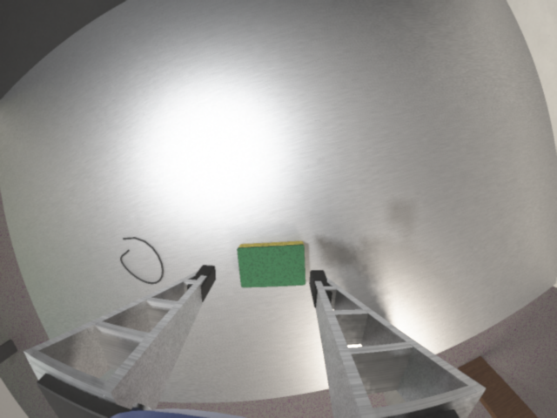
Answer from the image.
Query: Camera distance of the sponge at column 271, row 264? Measure in millimeters.
Result: 406 mm
Query: How far apart are the surface at column 221, row 283 and the sponge at column 271, row 264 in real space, point to point? Measure in millimeters.
Result: 108 mm
Query: How far off is the surface at column 259, row 375 from whoever took this picture? Measure in millimeters.
Result: 470 mm
Query: Let me know the depth of the surface at column 389, row 169. Measure in millimeters.
Result: 408 mm
Query: Tell me the distance from the viewpoint to the surface at column 18, row 87. Measure in millimeters.
Result: 407 mm
Query: Please report the distance between the lens and the surface at column 221, row 283. Measure in millimeters.
Result: 444 mm
